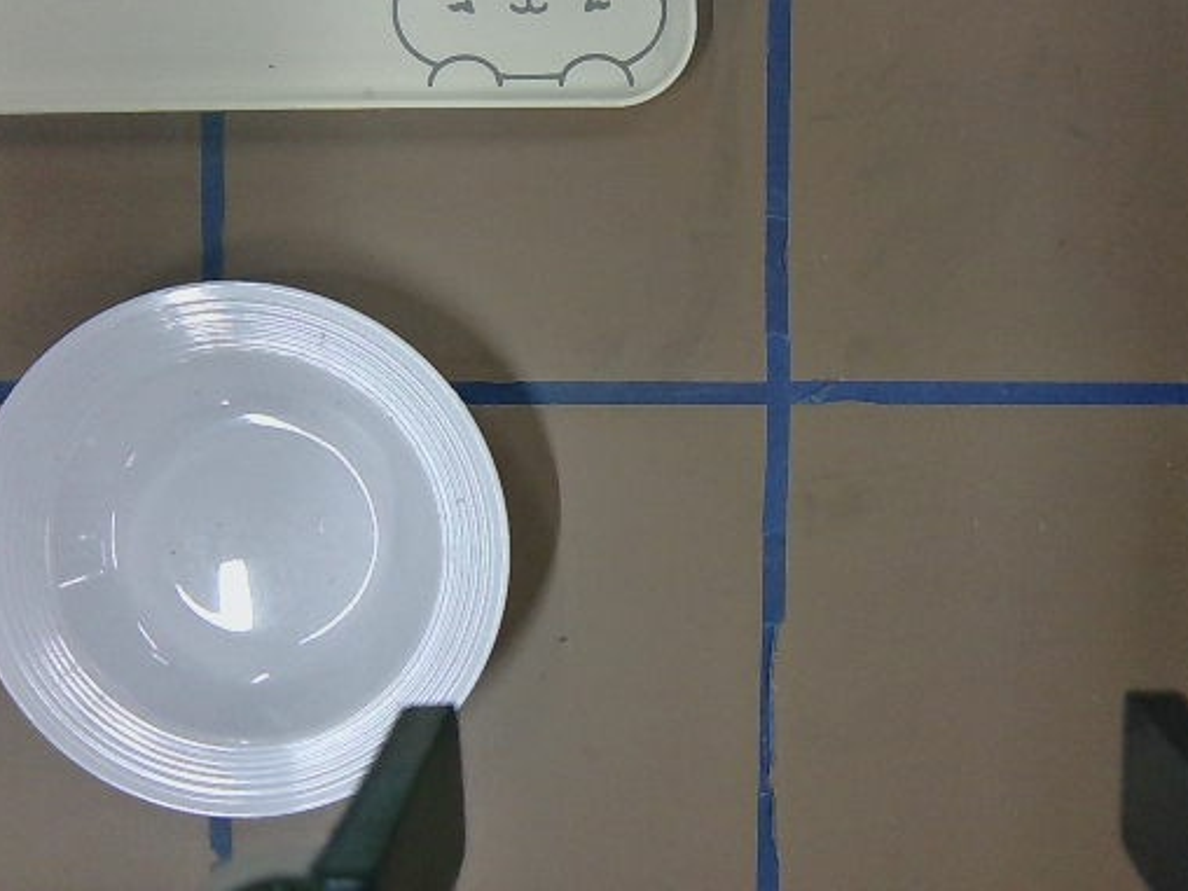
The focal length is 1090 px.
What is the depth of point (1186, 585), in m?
0.485
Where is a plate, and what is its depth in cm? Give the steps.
Position in the image: (239, 515)
Opposite edges: (25, 712), (439, 377)
Apparent size = sqrt((439 - 25)**2 + (712 - 377)**2) = 533 px
Real size ~ 22.3 cm
Distance = focal length * real size / apparent size = 1090 * 22.3 / 533 = 45.6 cm
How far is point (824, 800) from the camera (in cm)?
48.9
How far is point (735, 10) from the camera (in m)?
0.467
